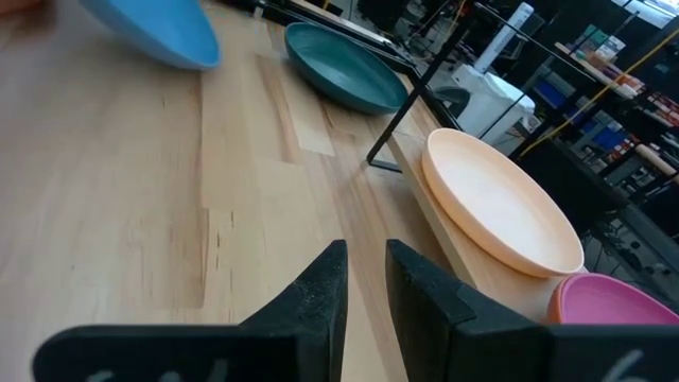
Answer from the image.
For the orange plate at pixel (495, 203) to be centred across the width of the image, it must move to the left.
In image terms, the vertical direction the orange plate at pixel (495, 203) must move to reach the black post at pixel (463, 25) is up.
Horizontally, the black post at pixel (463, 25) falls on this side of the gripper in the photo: right
